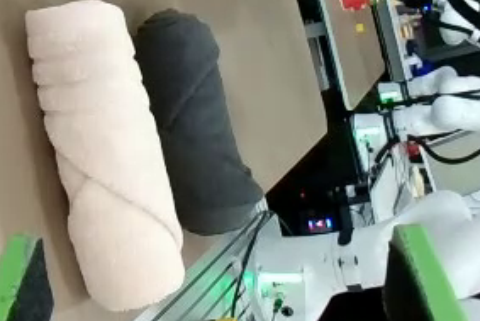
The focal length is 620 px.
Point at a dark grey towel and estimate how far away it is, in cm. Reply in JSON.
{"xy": [216, 191], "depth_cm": 53.9}
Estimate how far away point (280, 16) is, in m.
1.086
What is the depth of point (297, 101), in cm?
105.2
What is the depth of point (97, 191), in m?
0.394
